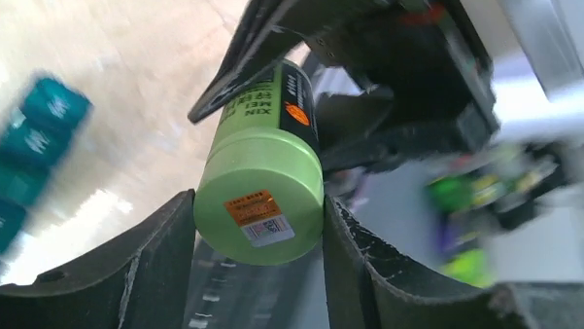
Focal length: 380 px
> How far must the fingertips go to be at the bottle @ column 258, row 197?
about 1.5 cm
